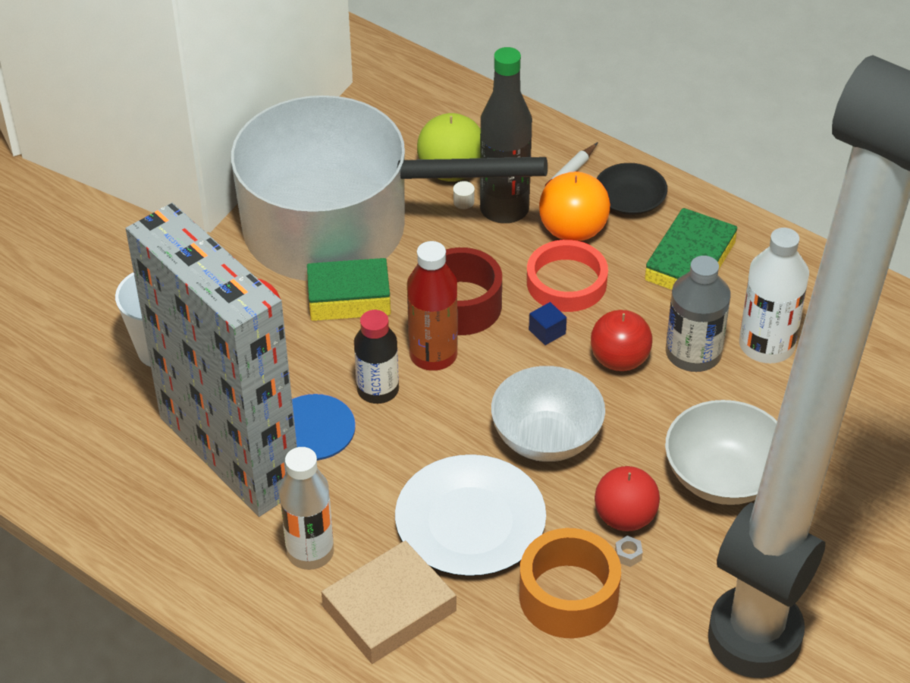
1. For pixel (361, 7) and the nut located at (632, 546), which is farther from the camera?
I'd go with pixel (361, 7).
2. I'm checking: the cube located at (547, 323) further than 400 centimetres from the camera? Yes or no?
No
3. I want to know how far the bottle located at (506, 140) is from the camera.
About 217 centimetres from the camera.
